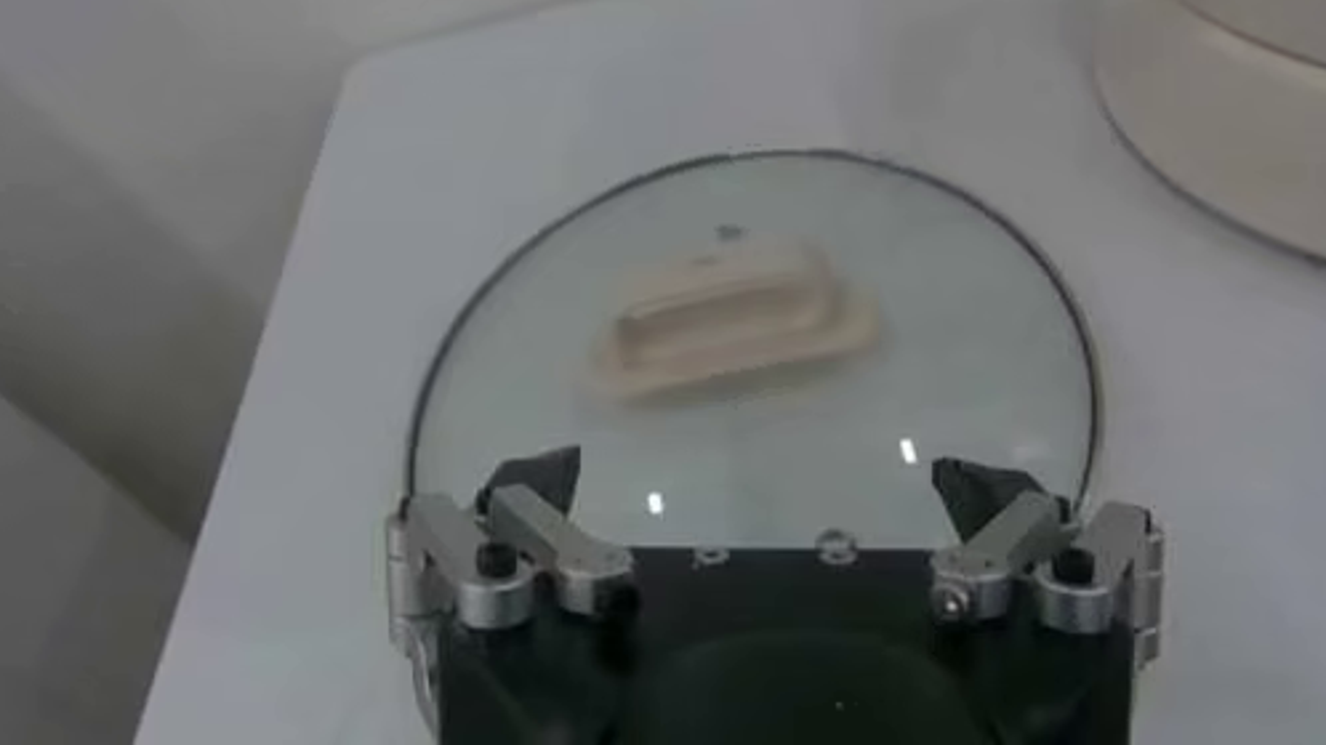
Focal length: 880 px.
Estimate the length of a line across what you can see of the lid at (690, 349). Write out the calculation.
True size ~ 27.5 cm
Endpoints: (440, 349), (1087, 349)
Apparent size = 1087 - 440 = 647 px
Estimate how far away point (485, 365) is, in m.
0.388
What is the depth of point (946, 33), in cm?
50.9
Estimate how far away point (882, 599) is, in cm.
15.1
